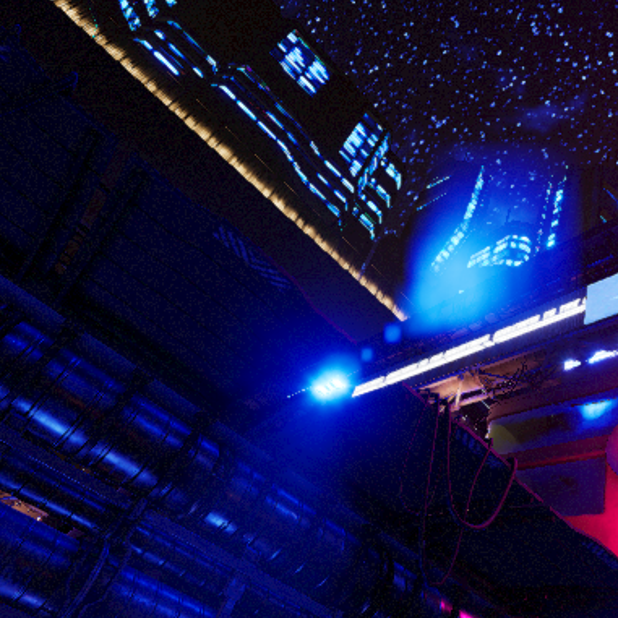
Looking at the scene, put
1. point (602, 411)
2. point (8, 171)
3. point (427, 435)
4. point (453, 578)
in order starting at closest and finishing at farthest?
point (8, 171) → point (427, 435) → point (453, 578) → point (602, 411)

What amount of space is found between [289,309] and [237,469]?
4852 millimetres

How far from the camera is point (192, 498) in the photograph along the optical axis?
425 inches

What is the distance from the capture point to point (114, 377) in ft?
36.9

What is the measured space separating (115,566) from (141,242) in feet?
19.2

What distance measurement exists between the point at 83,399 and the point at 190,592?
16.1 metres

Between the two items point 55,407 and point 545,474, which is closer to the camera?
point 55,407

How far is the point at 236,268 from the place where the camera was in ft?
26.7

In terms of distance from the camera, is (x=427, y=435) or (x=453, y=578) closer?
(x=427, y=435)

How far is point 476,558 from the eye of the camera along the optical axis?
12725mm

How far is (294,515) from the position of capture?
11.6 metres

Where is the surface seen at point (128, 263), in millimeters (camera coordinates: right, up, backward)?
(-2941, 712, -9250)

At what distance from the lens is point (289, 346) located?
9139 mm

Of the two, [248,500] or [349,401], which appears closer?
[349,401]

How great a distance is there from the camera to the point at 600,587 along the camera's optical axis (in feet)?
37.2

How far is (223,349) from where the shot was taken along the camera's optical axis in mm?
10071

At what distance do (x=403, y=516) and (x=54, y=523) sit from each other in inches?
1324

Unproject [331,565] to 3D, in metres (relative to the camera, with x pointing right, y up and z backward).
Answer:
(0.55, -5.98, -11.70)

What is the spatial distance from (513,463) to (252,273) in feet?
19.2

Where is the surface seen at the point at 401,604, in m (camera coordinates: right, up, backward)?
(2.32, -7.40, -12.28)

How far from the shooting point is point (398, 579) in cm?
1248

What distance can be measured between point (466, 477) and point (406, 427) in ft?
6.14

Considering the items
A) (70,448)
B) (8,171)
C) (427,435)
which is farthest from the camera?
(70,448)
